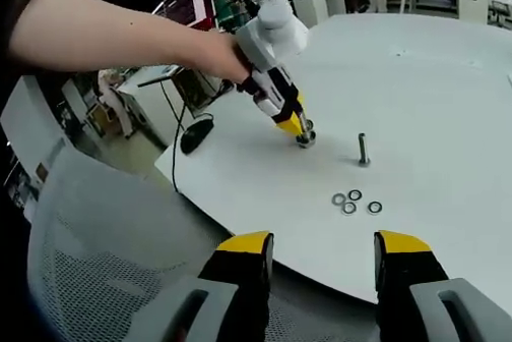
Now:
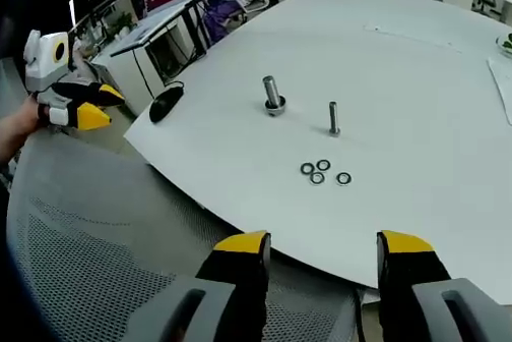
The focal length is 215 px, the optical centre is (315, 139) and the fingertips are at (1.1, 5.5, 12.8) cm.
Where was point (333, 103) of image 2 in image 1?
[362, 134]
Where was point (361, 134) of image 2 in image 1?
[390, 163]
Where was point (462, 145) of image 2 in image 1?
[488, 164]
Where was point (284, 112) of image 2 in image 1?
[315, 144]
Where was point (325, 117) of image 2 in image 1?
[355, 148]
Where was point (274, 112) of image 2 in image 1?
[305, 145]
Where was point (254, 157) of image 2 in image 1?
[286, 189]
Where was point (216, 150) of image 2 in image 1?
[249, 182]
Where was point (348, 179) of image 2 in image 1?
[379, 208]
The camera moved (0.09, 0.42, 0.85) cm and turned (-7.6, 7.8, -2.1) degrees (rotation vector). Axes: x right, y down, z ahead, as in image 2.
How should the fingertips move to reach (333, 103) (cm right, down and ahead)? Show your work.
In image 1: (362, 134)
Lens distortion: small
With the camera's turn undone = (362, 134) rotated by (7.6, -7.8, 2.1) degrees = (333, 107)
Parallax in y = 107 - 103 = 4 px, too small to triangulate
Estimated depth ≈ 27.3 cm
Right of the camera = (x - centre x) * depth / focal length = (333 - 315) * 27.3 / 215 = 2.3 cm
Down from the camera = (y - centre y) * depth / focal length = (103 - 139) * 27.3 / 215 = -4.6 cm
From the fingertips = (right, down, depth) - fingertips = (2.3, -4.6, 27.3) - (1.1, 5.5, 12.8) = (1.2, -10.1, 14.5) cm
Between the fingers? no
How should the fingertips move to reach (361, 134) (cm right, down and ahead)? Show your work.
In image 1: (390, 163)
Lens distortion: small
With the camera's turn undone = (390, 163) rotated by (7.6, -7.8, 2.1) degrees = (358, 136)
Parallax in x = 358 - 361 = -3 px, too small to triangulate
Estimated depth ≈ 31.0 cm
Right of the camera = (x - centre x) * depth / focal length = (361 - 315) * 31.0 / 215 = 6.6 cm
Down from the camera = (y - centre y) * depth / focal length = (134 - 139) * 31.0 / 215 = -0.7 cm
From the fingertips = (right, down, depth) - fingertips = (6.6, -0.7, 31.0) - (1.1, 5.5, 12.8) = (5.5, -6.2, 18.2) cm
Between the fingers? no
